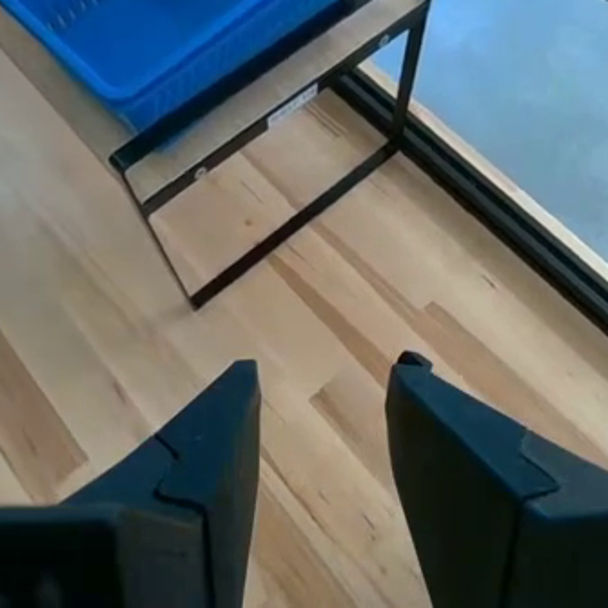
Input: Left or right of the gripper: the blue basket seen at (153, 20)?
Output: Left
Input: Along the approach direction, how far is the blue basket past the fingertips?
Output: ~252 mm
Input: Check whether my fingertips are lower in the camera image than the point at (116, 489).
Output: No
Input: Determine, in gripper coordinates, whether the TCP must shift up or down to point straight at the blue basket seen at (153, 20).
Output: Up
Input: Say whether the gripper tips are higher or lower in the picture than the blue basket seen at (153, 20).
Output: Lower
